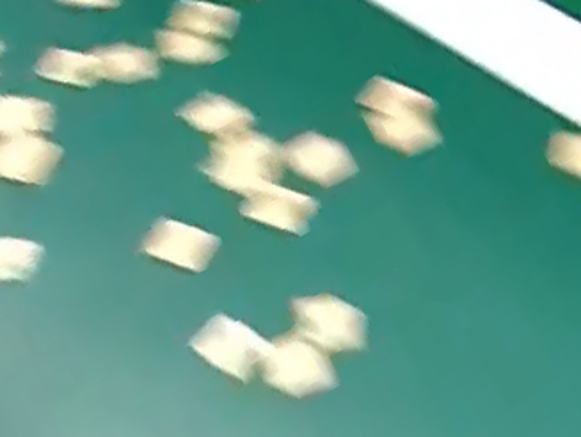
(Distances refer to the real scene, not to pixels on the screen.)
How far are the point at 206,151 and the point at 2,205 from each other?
0.076 m

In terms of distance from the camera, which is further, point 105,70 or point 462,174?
point 105,70

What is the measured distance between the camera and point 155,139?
16.75 inches

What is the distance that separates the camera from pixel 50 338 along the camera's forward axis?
39.3 cm

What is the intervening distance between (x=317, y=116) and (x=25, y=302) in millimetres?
124

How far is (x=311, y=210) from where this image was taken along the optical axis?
403 mm

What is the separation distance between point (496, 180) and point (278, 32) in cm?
11.0

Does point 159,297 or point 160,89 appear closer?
point 159,297

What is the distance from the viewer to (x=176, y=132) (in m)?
0.427

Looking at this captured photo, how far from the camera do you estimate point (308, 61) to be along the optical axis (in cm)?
43.4

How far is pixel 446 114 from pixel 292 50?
2.65 inches

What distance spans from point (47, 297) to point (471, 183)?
155 millimetres

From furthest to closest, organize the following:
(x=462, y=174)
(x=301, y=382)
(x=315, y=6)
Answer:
(x=315, y=6) → (x=462, y=174) → (x=301, y=382)

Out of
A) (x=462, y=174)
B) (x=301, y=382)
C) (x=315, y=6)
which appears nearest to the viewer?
(x=301, y=382)

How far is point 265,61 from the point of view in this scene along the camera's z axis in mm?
442

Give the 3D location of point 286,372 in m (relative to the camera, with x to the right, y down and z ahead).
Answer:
(-0.001, 0.049, 0.369)

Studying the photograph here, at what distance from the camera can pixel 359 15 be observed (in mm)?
442

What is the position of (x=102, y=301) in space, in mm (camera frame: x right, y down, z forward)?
(-64, 28, 395)

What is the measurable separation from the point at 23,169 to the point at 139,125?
4.5 centimetres

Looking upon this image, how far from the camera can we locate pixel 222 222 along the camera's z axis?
40.3cm

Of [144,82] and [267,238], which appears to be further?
[144,82]

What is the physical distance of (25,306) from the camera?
1.311 feet

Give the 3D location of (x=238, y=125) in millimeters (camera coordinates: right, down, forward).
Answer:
(-20, -36, 427)
